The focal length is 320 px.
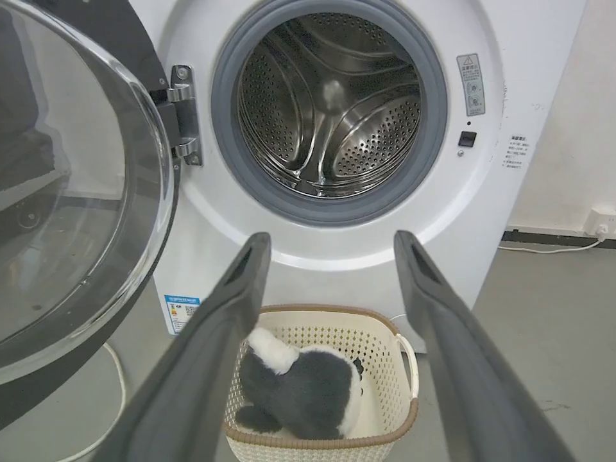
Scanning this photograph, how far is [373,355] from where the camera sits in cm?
58.6

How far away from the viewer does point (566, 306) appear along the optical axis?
2.637 ft

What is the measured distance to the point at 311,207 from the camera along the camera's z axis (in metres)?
0.537

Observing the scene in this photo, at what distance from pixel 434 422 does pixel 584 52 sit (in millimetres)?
1026

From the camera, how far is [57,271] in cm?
35.0

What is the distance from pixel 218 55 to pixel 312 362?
0.481 metres

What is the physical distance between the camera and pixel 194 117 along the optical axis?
46.1 cm

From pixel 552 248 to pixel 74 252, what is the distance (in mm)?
1338

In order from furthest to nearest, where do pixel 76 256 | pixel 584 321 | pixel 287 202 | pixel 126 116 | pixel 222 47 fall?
pixel 584 321 → pixel 287 202 → pixel 222 47 → pixel 76 256 → pixel 126 116

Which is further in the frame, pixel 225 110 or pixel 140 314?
pixel 140 314

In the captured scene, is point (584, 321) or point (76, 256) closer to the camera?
point (76, 256)

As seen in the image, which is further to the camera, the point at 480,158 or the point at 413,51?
the point at 480,158

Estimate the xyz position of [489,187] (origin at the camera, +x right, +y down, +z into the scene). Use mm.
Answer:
(272, -65, 446)

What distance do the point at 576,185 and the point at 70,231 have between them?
4.285 ft

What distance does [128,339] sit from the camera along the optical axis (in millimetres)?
716

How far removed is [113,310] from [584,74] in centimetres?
120.3

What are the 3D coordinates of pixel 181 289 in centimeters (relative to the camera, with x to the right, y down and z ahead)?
(-23.8, 11.0, 61.3)

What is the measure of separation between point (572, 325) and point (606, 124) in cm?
63.0

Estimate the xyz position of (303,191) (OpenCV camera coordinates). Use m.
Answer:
(-0.010, -0.068, 0.549)

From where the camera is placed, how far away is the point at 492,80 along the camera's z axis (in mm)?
387

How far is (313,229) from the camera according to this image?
539mm

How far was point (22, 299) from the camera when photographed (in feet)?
1.070

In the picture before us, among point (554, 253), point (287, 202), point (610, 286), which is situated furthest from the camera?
point (554, 253)
